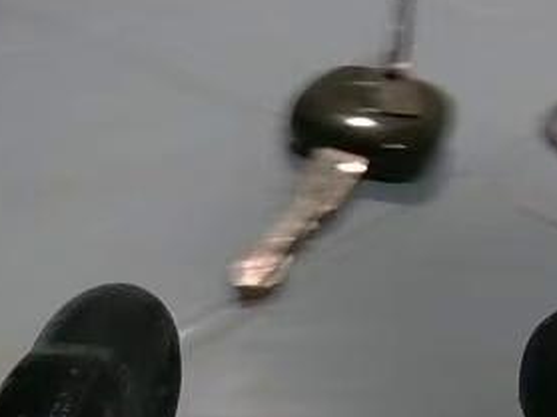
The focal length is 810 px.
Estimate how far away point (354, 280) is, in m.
0.152
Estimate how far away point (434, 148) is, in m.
0.186
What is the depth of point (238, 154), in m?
0.187
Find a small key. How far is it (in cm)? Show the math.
Pixel: (362, 120)
Edge pixels: (293, 103), (392, 181)
Size in pixels = sqrt((392 - 293)**2 + (181 - 103)**2) = 126 px
Real size ~ 2.9 cm
Distance = focal length * real size / size in pixels = 810 * 2.9 / 126 = 18.6 cm
